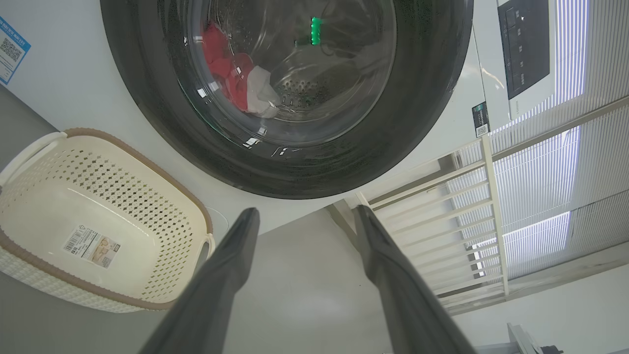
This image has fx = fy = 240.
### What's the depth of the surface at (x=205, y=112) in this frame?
38.6 centimeters

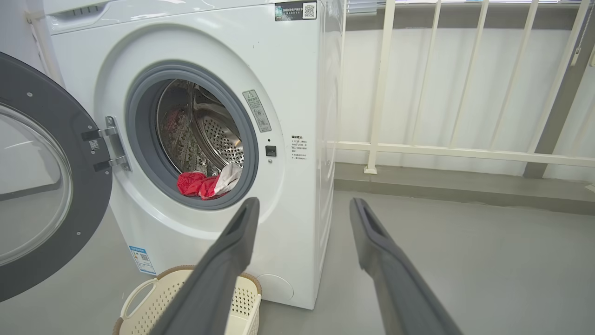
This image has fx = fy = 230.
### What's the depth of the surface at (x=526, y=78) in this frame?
99.9 centimeters

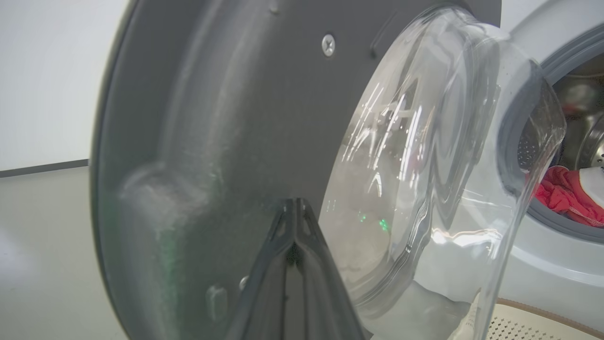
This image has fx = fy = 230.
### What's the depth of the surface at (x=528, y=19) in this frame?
28.2 centimeters

